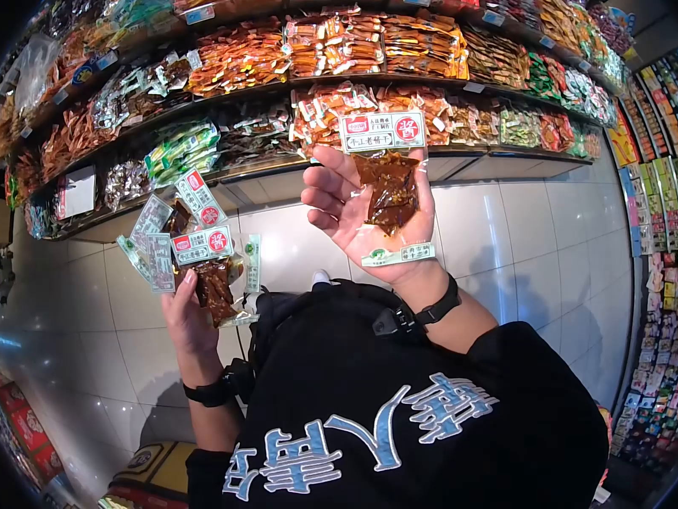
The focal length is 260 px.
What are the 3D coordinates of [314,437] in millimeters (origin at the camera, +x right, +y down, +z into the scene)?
(-25, 169, 199)

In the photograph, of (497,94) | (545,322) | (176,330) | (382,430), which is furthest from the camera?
(545,322)

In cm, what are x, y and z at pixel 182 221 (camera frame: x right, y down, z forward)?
(-17.8, -3.7, 25.5)

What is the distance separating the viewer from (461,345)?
30.6 cm

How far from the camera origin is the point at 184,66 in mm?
514

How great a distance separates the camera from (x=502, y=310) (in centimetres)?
157.7

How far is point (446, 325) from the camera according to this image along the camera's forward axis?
0.989ft

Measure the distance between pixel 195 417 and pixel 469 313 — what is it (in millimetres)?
406

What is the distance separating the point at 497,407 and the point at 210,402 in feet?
1.107

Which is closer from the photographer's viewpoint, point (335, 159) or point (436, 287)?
point (335, 159)

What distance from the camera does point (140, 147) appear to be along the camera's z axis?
0.752 metres

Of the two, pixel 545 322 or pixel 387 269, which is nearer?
pixel 387 269

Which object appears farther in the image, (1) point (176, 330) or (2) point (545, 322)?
(2) point (545, 322)

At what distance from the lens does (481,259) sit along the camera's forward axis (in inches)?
62.49

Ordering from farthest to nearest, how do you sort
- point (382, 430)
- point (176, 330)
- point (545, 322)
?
point (545, 322), point (176, 330), point (382, 430)

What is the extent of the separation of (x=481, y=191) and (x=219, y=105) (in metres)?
1.678

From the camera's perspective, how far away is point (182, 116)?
70.5 centimetres

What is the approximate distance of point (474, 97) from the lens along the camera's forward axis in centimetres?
85.3

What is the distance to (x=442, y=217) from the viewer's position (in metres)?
1.617

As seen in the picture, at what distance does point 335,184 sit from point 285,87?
0.760 metres

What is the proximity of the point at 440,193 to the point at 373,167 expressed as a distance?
153.2 cm

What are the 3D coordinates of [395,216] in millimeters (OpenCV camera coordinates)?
(50, -34, 229)

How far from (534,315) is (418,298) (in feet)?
6.694
